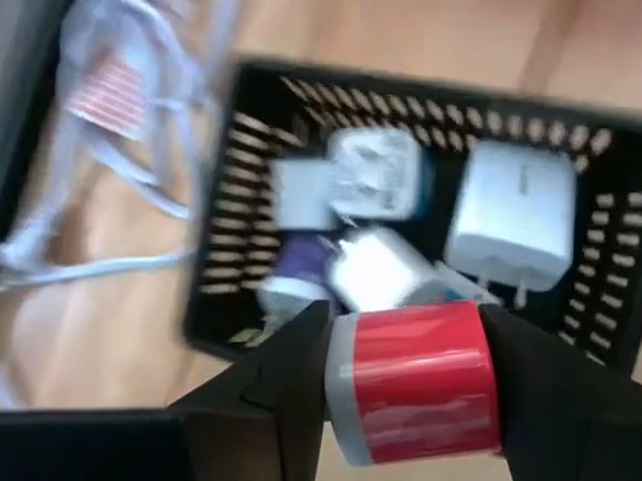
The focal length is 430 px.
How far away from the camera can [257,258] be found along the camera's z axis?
0.205 m

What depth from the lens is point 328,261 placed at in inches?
7.13

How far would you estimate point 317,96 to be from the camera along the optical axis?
0.592 ft

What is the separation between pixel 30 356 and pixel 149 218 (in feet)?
0.397

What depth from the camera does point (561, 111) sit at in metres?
0.135

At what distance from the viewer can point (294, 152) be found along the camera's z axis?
203 millimetres

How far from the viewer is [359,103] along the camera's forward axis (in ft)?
0.578

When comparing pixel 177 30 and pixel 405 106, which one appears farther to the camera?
pixel 177 30

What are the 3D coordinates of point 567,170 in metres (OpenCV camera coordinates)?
(0.095, -0.027, 0.157)

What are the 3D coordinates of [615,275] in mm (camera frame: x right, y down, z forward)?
(107, 13, 147)

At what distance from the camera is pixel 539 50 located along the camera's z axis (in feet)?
0.691

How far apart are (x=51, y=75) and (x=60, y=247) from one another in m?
0.110

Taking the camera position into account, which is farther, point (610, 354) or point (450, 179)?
point (450, 179)

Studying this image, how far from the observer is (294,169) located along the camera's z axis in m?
0.191

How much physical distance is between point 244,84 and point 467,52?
0.406ft

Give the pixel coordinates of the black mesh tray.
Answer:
[627,201]

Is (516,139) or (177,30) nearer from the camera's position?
(516,139)

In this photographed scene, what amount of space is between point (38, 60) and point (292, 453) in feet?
1.035
